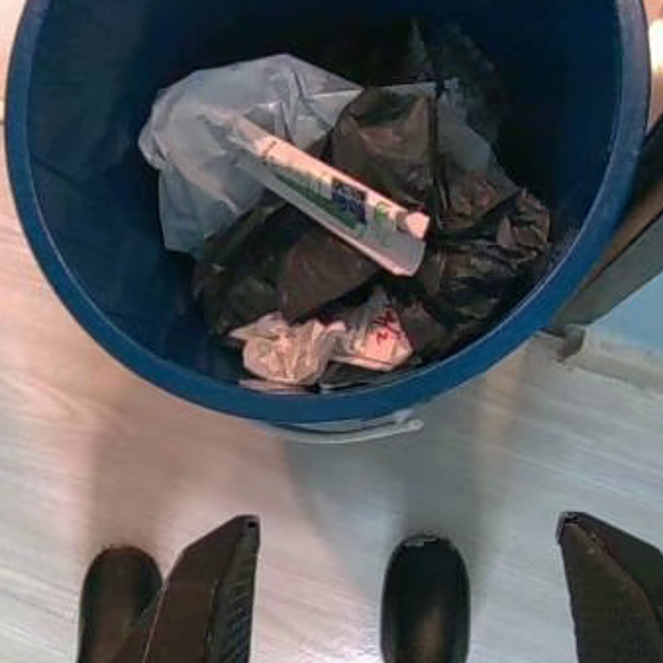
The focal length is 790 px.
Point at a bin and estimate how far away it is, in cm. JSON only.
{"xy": [101, 42], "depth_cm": 40.9}
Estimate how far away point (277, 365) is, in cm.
47.6
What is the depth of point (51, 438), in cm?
66.3
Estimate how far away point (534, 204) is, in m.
0.434
